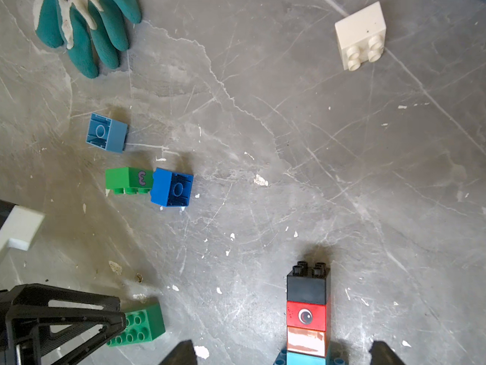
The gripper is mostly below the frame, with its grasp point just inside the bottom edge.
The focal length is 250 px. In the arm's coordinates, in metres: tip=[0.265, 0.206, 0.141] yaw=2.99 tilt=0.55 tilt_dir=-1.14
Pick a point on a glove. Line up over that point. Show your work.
Glove: at (67, 8)
Spot straight below the gripper: (321, 281)
Error right in the image: about -0.285 m
Error up in the image: about 0.258 m
Image right, in the arm's axes = (cos(yaw), sin(yaw)) = (cos(2.99), sin(2.99)) = (-0.989, 0.151)
Image up, in the arm's axes = (-sin(yaw), cos(yaw)) = (-0.151, -0.989)
Move = error right * image right + error up * image up = -0.285 * (-0.989, 0.151) + 0.258 * (-0.151, -0.989) = (0.243, -0.298) m
Goal = tip + move = (0.265, 0.206) + (0.243, -0.298) = (0.508, -0.092) m
Length of the move = sqrt(0.243^2 + (-0.298)^2) = 0.385 m
Lined up already (within 0.02 m)? 0.385 >= 0.02, so no
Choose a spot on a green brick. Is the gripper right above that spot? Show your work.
Green brick: at (143, 329)
Spot straight below the gripper: (321, 281)
Error right in the image: about -0.186 m
Error up in the image: about -0.067 m
Image right, in the arm's axes = (cos(yaw), sin(yaw)) = (cos(2.99), sin(2.99)) = (-0.989, 0.151)
Image up, in the arm's axes = (-sin(yaw), cos(yaw)) = (-0.151, -0.989)
Move = error right * image right + error up * image up = -0.186 * (-0.989, 0.151) + (-0.067) * (-0.151, -0.989) = (0.194, 0.038) m
Goal = tip + move = (0.265, 0.206) + (0.194, 0.038) = (0.459, 0.244) m
Length of the move = sqrt(0.194^2 + 0.038^2) = 0.198 m
Lined up (within 0.02 m)? 0.198 >= 0.02, so no
